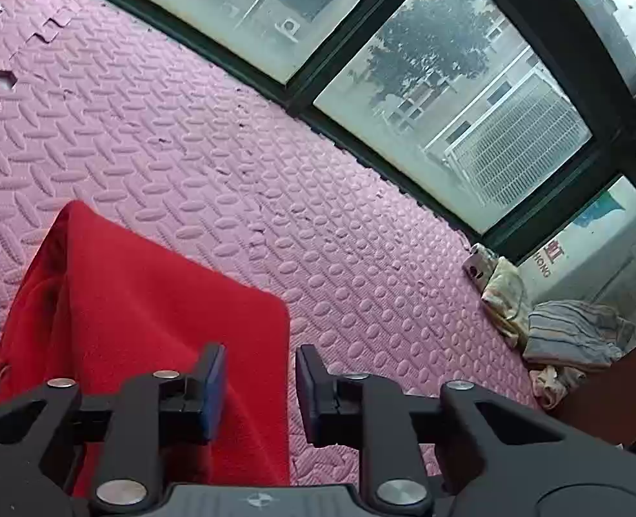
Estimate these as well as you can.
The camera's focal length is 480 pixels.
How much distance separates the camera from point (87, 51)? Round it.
I'd say 48 centimeters.

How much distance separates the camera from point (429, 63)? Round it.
I'd say 83 centimeters.

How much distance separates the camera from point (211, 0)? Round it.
I'd say 71 centimeters.

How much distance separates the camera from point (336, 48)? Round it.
I'd say 76 centimeters.

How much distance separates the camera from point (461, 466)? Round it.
I'd say 8 centimeters.

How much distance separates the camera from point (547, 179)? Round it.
I'd say 106 centimeters.

